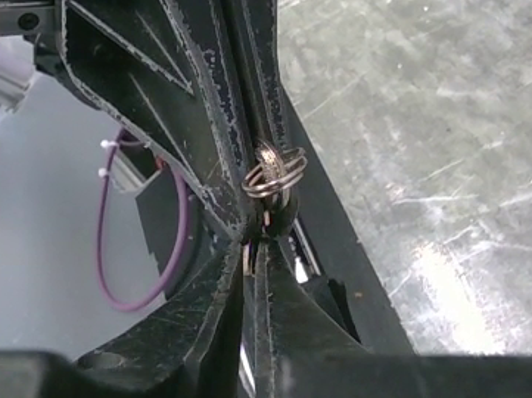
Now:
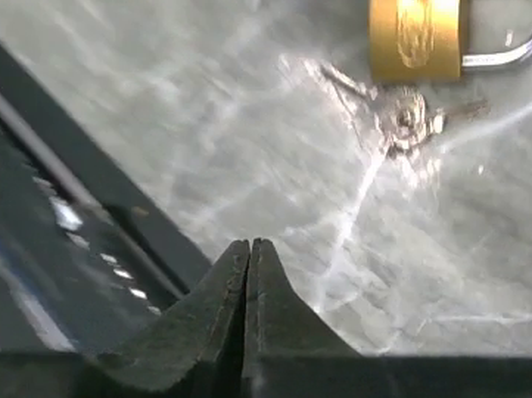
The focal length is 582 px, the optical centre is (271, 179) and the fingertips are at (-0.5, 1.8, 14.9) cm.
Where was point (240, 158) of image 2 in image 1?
[479, 285]
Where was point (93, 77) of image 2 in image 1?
[371, 178]
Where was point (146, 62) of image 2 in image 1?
[423, 185]
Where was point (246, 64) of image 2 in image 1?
[513, 219]
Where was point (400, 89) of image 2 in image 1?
out of view
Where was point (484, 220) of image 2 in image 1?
out of view
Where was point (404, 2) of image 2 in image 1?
out of view
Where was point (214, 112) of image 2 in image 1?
[468, 242]
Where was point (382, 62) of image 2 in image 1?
out of view
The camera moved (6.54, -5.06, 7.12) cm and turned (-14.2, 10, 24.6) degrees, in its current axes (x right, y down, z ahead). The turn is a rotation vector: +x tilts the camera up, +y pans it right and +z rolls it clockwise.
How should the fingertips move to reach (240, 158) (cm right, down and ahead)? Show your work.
Match in image 1: (479, 285)
Lens distortion: small
Without the rotation = (479, 285) rotated by (14.2, -10, -24.6) degrees = (367, 71)
Shift in x = 367 - 240 = 127 px
Pixels from centre = 367 - 271 = 96 px
Depth = (focal length * move right - pixels from centre * move ahead) / shift = (582 * 6.54 - 96 * 7.12) / 127 = (3806.28 - 683.52) / 127 = 3122.76 / 127 = 24.6 cm
Right of the camera = (x - centre x) * depth / focal length = (240 - 271) * 24.6 / 582 = -1.3 cm
Down from the camera = (y - centre y) * depth / focal length = (158 - 179) * 24.6 / 582 = -0.9 cm
From the fingertips = (right, down, depth) - fingertips = (-1.3, -0.9, 24.6) - (-0.5, 1.8, 14.9) = (-0.8, -2.7, 9.7) cm
Would closing now pinch that exact spot? no
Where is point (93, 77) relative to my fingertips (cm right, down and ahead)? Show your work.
Match in image 1: (371, 178)
Lens distortion: small
Without the rotation = (371, 178) rotated by (14.2, -10, -24.6) degrees = (232, 14)
Shift in x = 232 - 93 = 139 px
Pixels from centre = 232 - 271 = -39 px
Depth = (focal length * move right - pixels from centre * move ahead) / shift = (582 * 6.54 - (-39) * 7.12) / 139 = (3806.28 - (-277.68)) / 139 = 4083.96 / 139 = 29.4 cm
Right of the camera = (x - centre x) * depth / focal length = (93 - 271) * 29.4 / 582 = -9.0 cm
Down from the camera = (y - centre y) * depth / focal length = (77 - 179) * 29.4 / 582 = -5.2 cm
From the fingertips = (right, down, depth) - fingertips = (-9.0, -5.2, 29.4) - (-0.5, 1.8, 14.9) = (-8.5, -7.0, 14.5) cm
Would closing now pinch that exact spot? no
